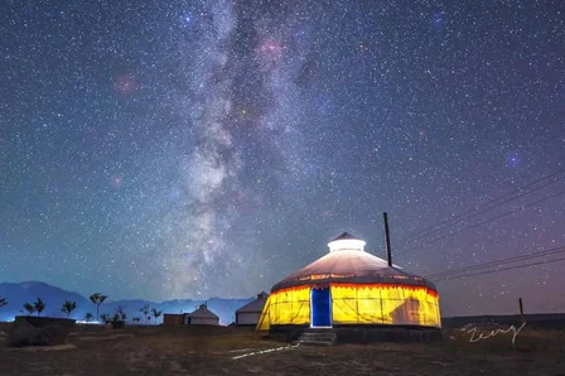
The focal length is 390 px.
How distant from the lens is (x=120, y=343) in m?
19.2

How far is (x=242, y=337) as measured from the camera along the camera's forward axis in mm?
24732

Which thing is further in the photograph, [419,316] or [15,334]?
[419,316]

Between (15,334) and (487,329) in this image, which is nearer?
(15,334)

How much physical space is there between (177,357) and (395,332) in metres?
11.2

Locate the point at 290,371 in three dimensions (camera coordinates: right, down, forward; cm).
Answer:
(19, 478, 997)

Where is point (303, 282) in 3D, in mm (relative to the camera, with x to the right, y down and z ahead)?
(1096, 5244, 21207)

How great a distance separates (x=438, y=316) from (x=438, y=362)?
1213 cm

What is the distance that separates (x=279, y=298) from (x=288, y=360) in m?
10.5

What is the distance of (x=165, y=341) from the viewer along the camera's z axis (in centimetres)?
2171

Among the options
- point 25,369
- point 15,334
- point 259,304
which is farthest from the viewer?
point 259,304

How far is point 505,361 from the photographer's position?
1201 centimetres

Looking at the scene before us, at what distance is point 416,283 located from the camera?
21014 millimetres

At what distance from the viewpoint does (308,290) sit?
20888 mm

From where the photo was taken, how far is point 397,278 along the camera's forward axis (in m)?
20.7

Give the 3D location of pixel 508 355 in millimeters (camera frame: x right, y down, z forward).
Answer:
(7807, 5868, 13831)

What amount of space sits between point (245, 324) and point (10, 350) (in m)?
35.8

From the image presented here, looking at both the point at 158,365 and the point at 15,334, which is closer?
the point at 158,365

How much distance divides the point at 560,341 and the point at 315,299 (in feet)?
48.7

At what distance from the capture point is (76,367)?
33.0 feet

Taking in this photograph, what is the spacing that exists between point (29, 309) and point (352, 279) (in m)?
33.6

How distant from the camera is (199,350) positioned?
15.8 meters

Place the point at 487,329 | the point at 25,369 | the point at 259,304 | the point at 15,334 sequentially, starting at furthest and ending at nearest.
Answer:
the point at 259,304, the point at 487,329, the point at 15,334, the point at 25,369
